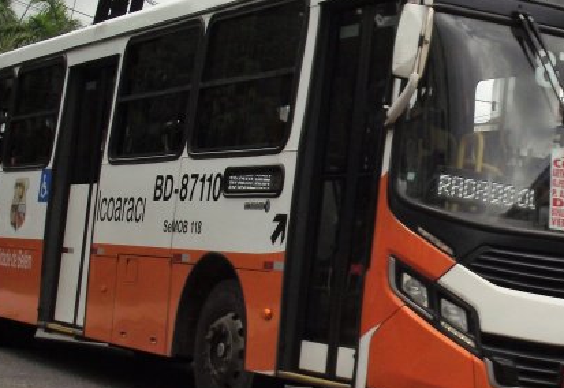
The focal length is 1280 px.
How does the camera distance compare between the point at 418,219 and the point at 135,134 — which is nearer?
the point at 418,219

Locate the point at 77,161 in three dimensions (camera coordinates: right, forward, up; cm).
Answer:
(-196, 1232, 31)

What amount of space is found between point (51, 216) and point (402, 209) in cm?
587

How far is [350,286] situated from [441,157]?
1.08 metres

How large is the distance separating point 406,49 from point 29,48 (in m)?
7.68

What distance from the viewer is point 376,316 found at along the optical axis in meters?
7.49

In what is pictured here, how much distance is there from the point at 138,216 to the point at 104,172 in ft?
3.23

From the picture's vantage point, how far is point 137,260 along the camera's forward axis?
10.6m

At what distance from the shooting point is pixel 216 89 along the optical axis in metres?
9.72

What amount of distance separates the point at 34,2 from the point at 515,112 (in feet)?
130

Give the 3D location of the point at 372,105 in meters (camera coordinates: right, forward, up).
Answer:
(0.57, 8.00, 0.55)

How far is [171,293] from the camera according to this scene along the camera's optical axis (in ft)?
32.5

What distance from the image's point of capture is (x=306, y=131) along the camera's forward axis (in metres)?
8.43

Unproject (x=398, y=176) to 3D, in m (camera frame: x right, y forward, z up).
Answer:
(0.68, 7.47, 0.10)

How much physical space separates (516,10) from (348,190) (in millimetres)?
1534

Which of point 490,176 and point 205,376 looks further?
point 205,376

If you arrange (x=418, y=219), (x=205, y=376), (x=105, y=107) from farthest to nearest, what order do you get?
1. (x=105, y=107)
2. (x=205, y=376)
3. (x=418, y=219)

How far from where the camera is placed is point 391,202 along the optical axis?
24.5ft

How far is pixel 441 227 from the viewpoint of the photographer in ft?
23.9

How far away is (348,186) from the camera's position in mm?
8077

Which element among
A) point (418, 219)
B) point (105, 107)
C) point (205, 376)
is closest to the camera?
point (418, 219)

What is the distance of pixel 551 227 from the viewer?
7.39 metres

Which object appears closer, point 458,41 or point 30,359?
point 458,41
